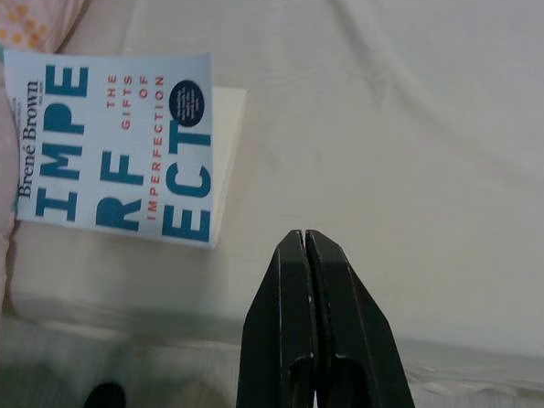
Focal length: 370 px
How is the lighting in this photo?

Somewhat dim

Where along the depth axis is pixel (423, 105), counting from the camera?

33.8 cm.

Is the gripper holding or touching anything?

No, the gripper is closed and isn't holding anything.

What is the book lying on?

A white sheet

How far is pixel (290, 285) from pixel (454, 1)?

43.5 cm.

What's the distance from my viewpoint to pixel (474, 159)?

32.1 cm.

